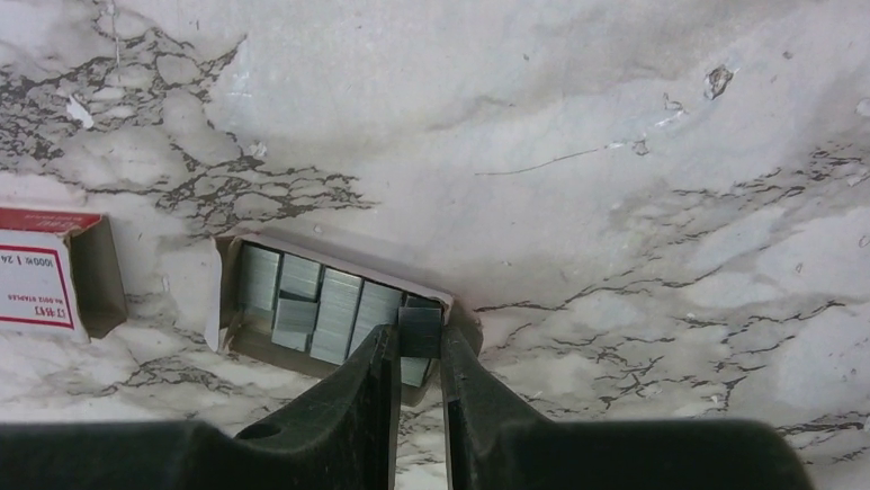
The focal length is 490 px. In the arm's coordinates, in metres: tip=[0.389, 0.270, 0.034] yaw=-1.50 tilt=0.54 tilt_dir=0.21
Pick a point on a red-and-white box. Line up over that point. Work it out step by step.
Red-and-white box: pixel (25, 277)
Where the gripper would land: (421, 331)
Error right in the picture ≈ -0.123 m
Error up in the picture ≈ 0.017 m
Picture right, in the arm's axes = (cos(yaw), sin(yaw)) = (cos(-1.50), sin(-1.50)) = (0.071, -0.997)
Picture up, in the arm's axes = (-sin(yaw), cos(yaw)) = (0.997, 0.071)
Move = error right * picture right + error up * picture up = -0.123 * (0.071, -0.997) + 0.017 * (0.997, 0.071) = (0.008, 0.124) m
New position = tip + move = (0.389, 0.270) + (0.008, 0.124) = (0.397, 0.394) m
Distance to move = sqrt(0.008^2 + 0.124^2) = 0.124 m
Lined up before the move (within 0.02 m)? 0.124 >= 0.02, so no
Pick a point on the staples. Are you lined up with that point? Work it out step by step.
Staples: pixel (334, 303)
Where the gripper would land: (421, 331)
Error right in the picture ≈ -0.030 m
Error up in the picture ≈ 0.005 m
Picture right, in the arm's axes = (cos(yaw), sin(yaw)) = (cos(-1.50), sin(-1.50)) = (0.071, -0.997)
Picture up, in the arm's axes = (-sin(yaw), cos(yaw)) = (0.997, 0.071)
Move = error right * picture right + error up * picture up = -0.030 * (0.071, -0.997) + 0.005 * (0.997, 0.071) = (0.003, 0.030) m
New position = tip + move = (0.389, 0.270) + (0.003, 0.030) = (0.392, 0.300) m
Distance to move = sqrt(0.003^2 + 0.030^2) = 0.030 m
Lined up (within 0.02 m)? 0.030 >= 0.02, so no
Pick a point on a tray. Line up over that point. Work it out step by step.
Tray: pixel (227, 299)
Where the gripper would land: (421, 331)
Error right in the picture ≈ -0.065 m
Error up in the picture ≈ 0.007 m
Picture right, in the arm's axes = (cos(yaw), sin(yaw)) = (cos(-1.50), sin(-1.50)) = (0.071, -0.997)
Picture up, in the arm's axes = (-sin(yaw), cos(yaw)) = (0.997, 0.071)
Move = error right * picture right + error up * picture up = -0.065 * (0.071, -0.997) + 0.007 * (0.997, 0.071) = (0.002, 0.065) m
New position = tip + move = (0.389, 0.270) + (0.002, 0.065) = (0.391, 0.335) m
Distance to move = sqrt(0.002^2 + 0.065^2) = 0.065 m
Lined up before the move (within 0.02 m)? 0.065 >= 0.02, so no
